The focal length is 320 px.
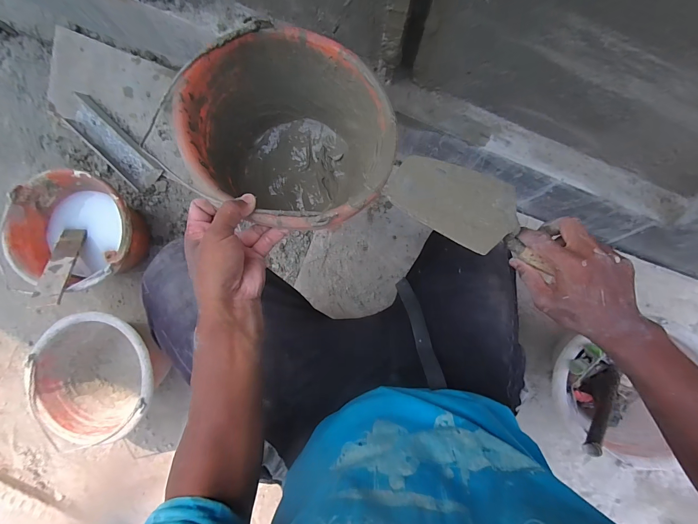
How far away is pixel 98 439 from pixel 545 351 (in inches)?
36.83

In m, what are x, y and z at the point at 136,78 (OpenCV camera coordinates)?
(-0.485, -0.417, 0.732)

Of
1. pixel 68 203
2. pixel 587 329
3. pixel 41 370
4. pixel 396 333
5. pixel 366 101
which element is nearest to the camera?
pixel 587 329

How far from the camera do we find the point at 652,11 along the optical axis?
0.287 m

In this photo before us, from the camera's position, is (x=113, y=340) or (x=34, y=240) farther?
(x=113, y=340)

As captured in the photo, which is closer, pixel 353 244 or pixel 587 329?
pixel 587 329

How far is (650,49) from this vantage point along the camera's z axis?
31.7 cm

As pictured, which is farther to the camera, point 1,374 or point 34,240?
point 1,374

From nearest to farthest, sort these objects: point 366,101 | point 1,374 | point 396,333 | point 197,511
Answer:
point 197,511 → point 366,101 → point 396,333 → point 1,374

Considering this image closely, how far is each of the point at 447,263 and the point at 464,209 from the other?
20.7cm

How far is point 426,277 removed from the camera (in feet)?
1.800

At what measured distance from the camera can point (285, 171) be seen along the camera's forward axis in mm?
488

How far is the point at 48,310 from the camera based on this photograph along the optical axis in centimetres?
82.5

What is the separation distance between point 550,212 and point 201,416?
2.205ft

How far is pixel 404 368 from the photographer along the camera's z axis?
0.476 m

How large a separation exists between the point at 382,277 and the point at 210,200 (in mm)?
481

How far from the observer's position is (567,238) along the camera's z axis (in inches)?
13.37

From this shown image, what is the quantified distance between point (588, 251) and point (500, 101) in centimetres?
27.7

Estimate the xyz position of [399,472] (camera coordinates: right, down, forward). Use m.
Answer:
(0.041, 0.172, 0.263)

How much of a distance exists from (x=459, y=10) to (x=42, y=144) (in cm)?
97.7

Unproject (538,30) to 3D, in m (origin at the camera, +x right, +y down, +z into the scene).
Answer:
(0.207, -0.253, 0.351)

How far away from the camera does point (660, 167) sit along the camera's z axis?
0.465 meters

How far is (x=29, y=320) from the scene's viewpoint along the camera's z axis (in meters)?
0.802
